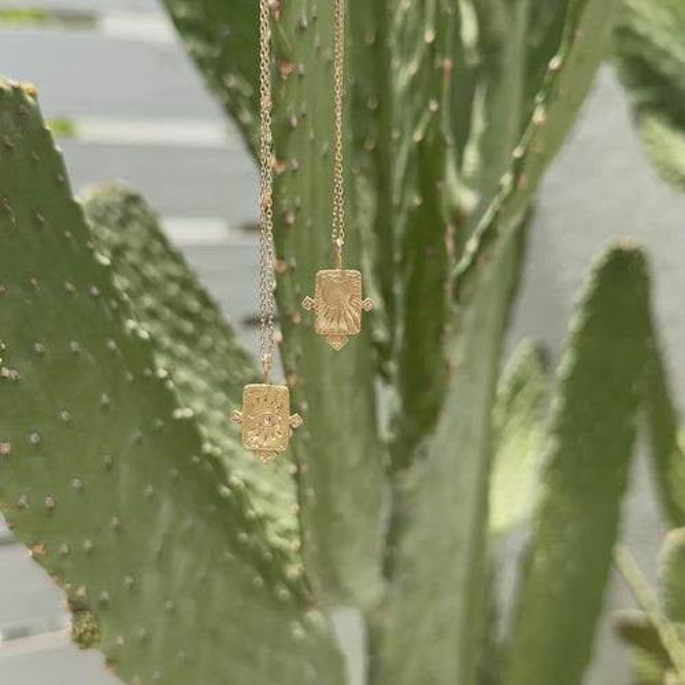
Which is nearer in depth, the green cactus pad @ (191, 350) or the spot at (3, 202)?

the spot at (3, 202)

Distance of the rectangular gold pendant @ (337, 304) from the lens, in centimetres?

approximately 35.2cm

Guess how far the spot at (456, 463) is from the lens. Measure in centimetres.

approximately 41.9cm

